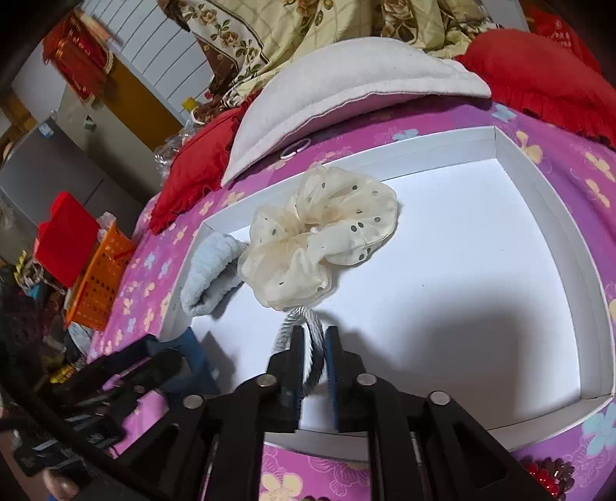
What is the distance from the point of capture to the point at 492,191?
5.27 inches

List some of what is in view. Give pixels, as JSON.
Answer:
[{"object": "grey ring", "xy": [308, 328]}]

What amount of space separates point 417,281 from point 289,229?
3.80 inches

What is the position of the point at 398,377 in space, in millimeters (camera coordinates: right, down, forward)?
(48, 56, 114)

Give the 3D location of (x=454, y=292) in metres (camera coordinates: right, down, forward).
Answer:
(0.085, 0.011, 0.121)

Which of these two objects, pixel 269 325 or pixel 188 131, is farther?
pixel 188 131

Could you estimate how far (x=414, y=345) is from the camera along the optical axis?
11.9 centimetres

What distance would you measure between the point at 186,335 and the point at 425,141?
0.259m

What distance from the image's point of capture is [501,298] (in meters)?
0.103

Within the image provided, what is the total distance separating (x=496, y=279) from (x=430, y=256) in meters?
0.047

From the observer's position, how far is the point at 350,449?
0.294 ft

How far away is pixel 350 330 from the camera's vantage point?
0.143m

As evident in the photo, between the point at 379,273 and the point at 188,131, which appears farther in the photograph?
the point at 188,131

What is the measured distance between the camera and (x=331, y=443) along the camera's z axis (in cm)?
9.9

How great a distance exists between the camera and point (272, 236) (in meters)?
0.176

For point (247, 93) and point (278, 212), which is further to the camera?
point (247, 93)

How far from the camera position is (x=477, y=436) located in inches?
1.76

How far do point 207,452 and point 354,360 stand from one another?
0.066m
